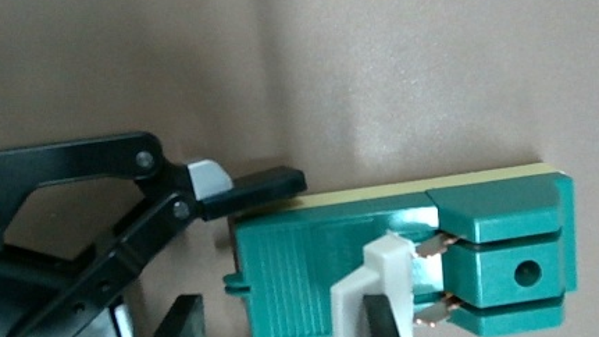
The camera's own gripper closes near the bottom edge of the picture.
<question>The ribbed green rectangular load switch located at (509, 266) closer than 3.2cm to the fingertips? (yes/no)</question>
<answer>no</answer>
